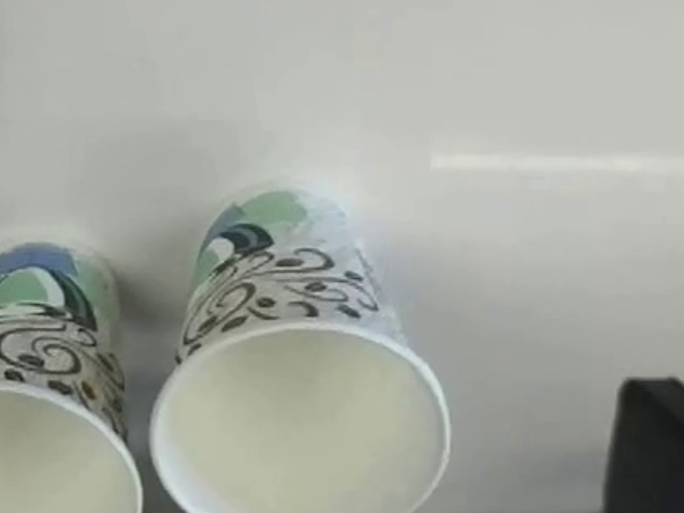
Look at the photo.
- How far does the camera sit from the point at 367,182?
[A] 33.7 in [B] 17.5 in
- [B]
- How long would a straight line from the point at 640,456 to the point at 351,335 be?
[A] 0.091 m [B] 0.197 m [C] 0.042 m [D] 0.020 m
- [B]
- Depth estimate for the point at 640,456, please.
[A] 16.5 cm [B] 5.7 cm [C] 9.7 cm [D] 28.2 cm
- [A]
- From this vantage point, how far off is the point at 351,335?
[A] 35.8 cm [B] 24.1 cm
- [A]
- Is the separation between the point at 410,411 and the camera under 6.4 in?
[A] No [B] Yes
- [A]
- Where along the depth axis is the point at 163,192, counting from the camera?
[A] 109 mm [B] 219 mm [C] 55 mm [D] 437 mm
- [D]
